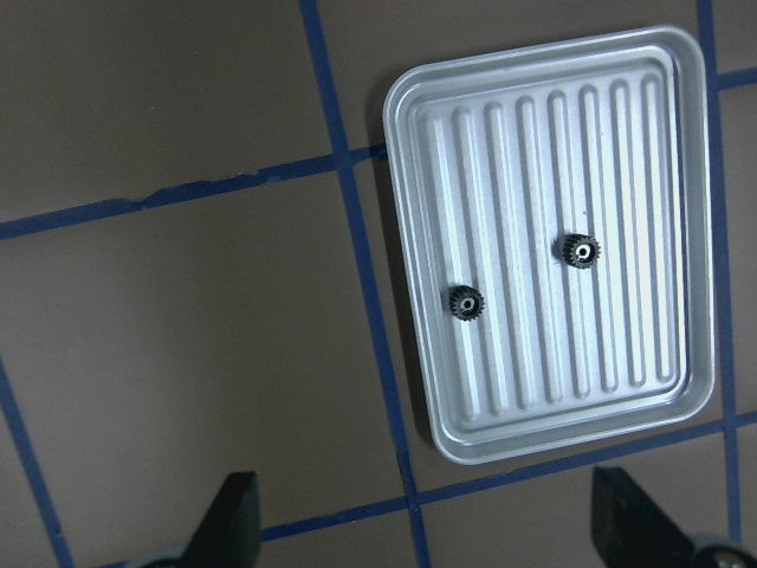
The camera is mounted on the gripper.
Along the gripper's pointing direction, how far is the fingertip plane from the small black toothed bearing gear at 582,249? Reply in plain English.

The remaining forward travel before the fingers are even with the small black toothed bearing gear at 582,249 is 8 inches.

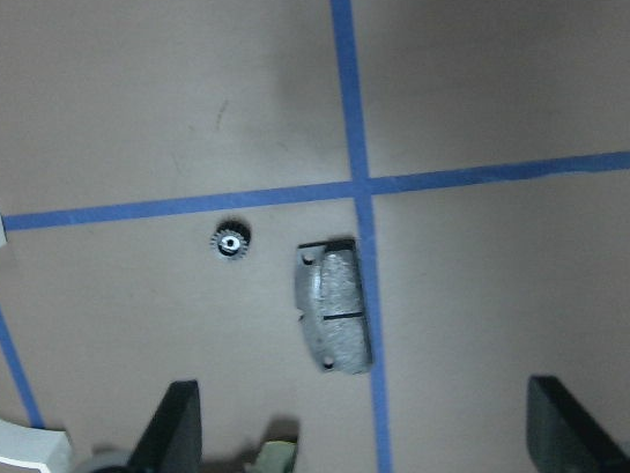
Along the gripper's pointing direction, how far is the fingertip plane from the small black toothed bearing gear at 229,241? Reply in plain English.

The remaining forward travel before the fingers are even with the small black toothed bearing gear at 229,241 is 6 inches.

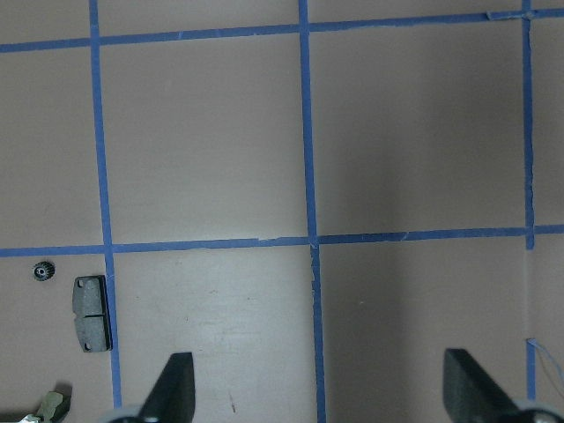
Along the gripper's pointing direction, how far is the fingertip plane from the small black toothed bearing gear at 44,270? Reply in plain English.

The remaining forward travel before the fingers are even with the small black toothed bearing gear at 44,270 is 12 inches.

